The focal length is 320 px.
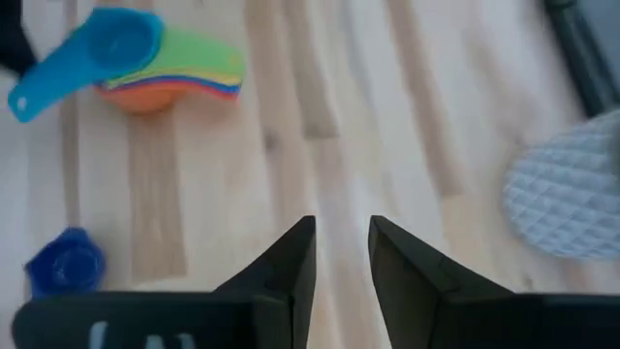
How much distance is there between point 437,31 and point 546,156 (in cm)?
20.3

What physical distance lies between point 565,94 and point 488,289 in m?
0.468

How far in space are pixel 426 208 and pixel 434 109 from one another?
0.121m

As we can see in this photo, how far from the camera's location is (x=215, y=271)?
0.292 meters

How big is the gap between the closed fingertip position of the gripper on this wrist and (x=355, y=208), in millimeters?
219

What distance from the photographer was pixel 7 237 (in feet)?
0.897

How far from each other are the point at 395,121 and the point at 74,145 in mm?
332

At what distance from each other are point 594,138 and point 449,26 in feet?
0.739

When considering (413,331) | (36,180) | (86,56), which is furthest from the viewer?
(36,180)

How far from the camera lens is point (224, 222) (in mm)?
304

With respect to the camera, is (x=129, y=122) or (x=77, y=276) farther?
(x=129, y=122)

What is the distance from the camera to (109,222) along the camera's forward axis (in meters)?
0.289

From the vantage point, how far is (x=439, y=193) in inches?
13.53

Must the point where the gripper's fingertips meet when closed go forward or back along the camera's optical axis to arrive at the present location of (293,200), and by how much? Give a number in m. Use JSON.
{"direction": "forward", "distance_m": 0.210}

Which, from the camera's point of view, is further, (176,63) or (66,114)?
(66,114)

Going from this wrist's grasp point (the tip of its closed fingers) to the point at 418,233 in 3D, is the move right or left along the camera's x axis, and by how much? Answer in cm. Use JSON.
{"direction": "right", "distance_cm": 9.9}

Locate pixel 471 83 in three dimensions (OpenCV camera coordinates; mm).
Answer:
(193, -116, 385)

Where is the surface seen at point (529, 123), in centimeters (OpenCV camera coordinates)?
(26.5, -6.6, 38.4)

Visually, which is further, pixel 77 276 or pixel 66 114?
pixel 66 114

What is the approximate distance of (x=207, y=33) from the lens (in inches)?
13.77

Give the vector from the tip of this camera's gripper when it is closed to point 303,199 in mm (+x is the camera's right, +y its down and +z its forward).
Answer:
(-22, 4, 211)

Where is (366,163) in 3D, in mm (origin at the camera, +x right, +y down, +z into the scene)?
(56, -15, 340)

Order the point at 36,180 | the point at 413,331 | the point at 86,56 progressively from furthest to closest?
1. the point at 36,180
2. the point at 86,56
3. the point at 413,331

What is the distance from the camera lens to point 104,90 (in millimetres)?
275

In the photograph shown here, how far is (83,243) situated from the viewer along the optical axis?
26.5 centimetres

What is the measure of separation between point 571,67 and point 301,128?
36.6cm

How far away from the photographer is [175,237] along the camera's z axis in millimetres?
294
